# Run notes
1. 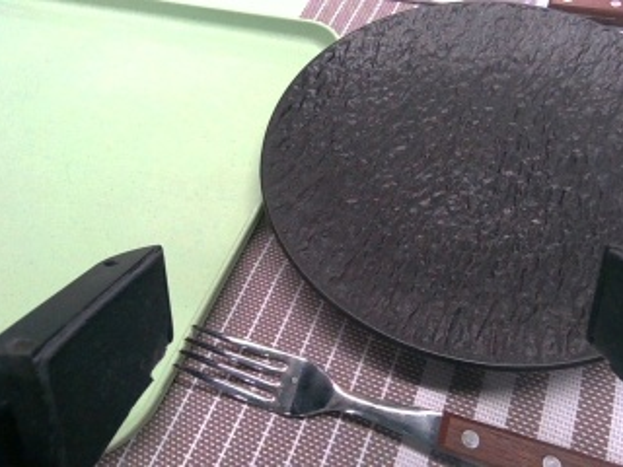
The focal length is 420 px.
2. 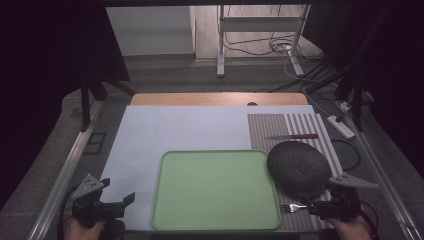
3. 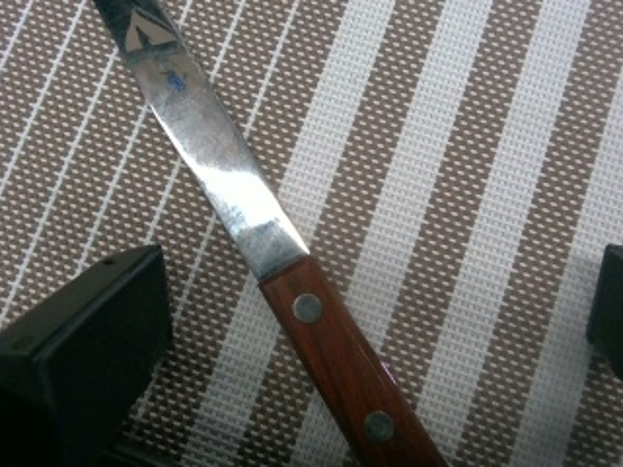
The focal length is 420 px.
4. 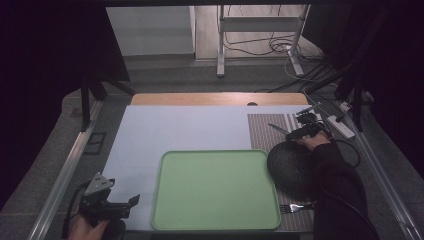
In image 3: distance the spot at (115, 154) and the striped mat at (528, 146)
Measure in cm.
9.8

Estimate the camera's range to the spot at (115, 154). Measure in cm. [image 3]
10.3

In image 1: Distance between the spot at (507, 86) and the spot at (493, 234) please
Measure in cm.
9.0

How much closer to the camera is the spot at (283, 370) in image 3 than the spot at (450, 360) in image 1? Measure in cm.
5.5

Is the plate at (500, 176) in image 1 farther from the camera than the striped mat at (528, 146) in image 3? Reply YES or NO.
YES

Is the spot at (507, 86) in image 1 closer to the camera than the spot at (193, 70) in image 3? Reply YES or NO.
NO

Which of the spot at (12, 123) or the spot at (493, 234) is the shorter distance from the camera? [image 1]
spot at (493, 234)

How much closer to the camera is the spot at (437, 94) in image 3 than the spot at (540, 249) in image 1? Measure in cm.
7.4

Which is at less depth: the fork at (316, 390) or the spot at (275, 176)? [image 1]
fork at (316, 390)

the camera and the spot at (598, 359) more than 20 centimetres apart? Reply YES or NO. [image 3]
NO

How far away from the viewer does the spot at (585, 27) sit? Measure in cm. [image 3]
9.8

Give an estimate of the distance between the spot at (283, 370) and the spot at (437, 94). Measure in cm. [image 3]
7.3

